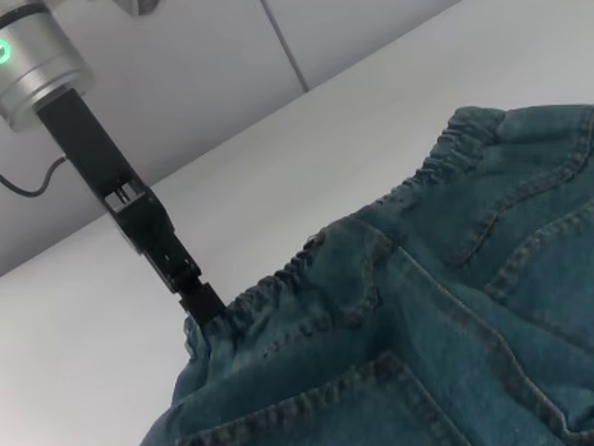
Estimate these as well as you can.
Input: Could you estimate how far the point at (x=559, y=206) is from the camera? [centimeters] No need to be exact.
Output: About 47 cm from the camera.
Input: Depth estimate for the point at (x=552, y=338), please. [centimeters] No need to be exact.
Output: Looks like 37 cm.
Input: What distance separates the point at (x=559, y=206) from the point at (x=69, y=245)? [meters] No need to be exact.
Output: Straight line: 0.49 m.
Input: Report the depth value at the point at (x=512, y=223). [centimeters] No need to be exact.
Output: It's about 48 cm away.
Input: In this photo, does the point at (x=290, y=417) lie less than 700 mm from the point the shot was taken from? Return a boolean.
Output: True
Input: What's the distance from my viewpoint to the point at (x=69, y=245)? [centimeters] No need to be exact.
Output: It's 83 cm away.
